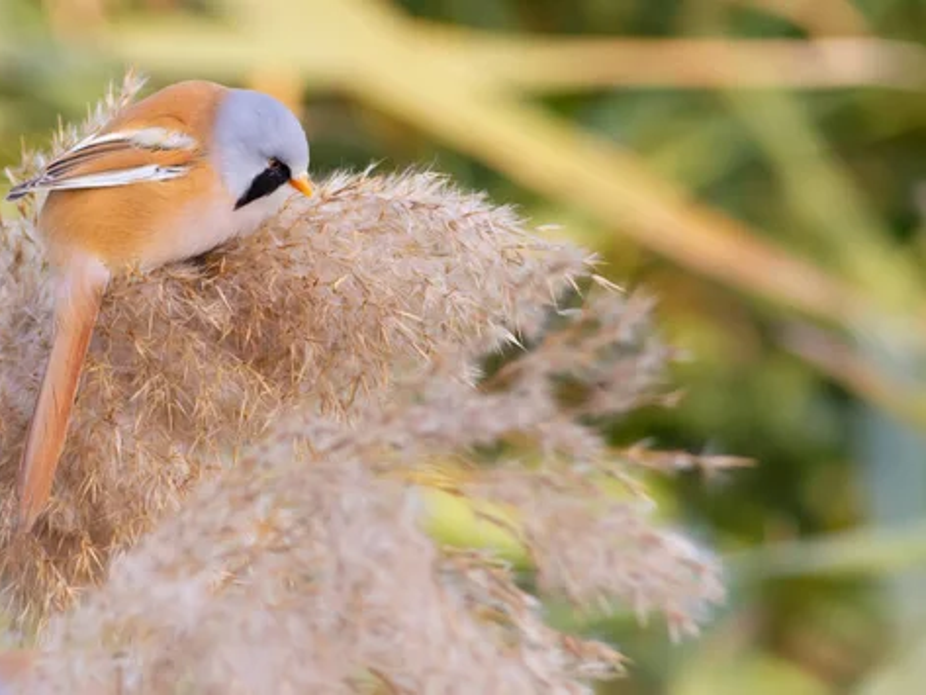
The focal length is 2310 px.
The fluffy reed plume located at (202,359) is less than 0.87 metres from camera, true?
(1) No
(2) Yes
(2)

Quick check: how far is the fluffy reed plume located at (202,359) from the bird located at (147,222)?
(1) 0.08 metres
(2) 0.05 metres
(1)

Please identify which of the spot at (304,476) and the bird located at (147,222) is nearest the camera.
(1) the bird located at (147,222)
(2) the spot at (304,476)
(2)

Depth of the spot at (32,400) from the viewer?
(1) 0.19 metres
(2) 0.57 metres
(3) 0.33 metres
(2)

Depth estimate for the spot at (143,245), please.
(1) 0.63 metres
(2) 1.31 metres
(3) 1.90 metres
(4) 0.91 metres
(1)

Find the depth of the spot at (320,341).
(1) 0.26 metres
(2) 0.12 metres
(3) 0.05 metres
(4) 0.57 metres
(4)

